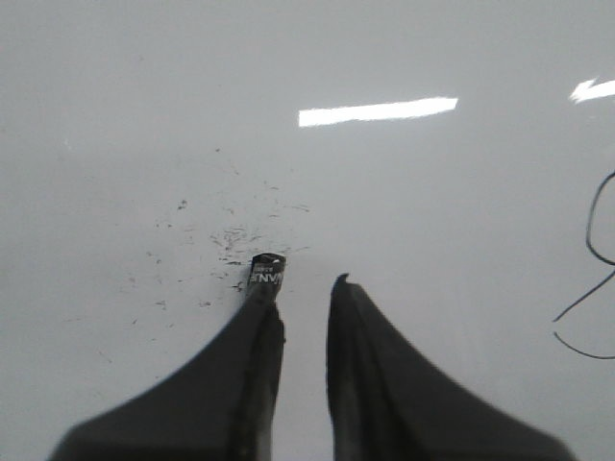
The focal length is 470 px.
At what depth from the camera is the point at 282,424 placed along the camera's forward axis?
1.075 feet

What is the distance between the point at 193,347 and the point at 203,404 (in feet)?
0.867

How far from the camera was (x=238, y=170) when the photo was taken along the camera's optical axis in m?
0.299

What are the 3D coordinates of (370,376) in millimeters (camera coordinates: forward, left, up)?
(82, -11, -29)

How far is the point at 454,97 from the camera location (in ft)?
0.988

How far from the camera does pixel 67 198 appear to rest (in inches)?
11.56

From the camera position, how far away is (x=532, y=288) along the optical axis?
32.5 centimetres

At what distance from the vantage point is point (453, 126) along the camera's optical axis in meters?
0.304

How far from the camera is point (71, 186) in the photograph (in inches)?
11.52

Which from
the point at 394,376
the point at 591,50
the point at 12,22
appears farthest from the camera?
the point at 591,50

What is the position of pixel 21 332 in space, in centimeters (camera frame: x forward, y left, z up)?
(30.4, 18.3, -7.9)

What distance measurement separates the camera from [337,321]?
0.112m

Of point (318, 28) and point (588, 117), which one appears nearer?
point (318, 28)

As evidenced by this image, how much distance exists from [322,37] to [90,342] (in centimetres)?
24.3

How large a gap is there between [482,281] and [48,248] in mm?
283

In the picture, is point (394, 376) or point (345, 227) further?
point (345, 227)

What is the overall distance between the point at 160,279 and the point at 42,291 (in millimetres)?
73

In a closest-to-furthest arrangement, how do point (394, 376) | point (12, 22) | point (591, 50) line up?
point (394, 376)
point (12, 22)
point (591, 50)

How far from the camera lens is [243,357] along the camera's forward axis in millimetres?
82

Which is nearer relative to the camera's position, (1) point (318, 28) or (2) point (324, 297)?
(1) point (318, 28)

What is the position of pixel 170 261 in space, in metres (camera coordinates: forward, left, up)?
(0.305, 0.089, -0.034)

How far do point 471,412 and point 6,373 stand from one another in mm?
333
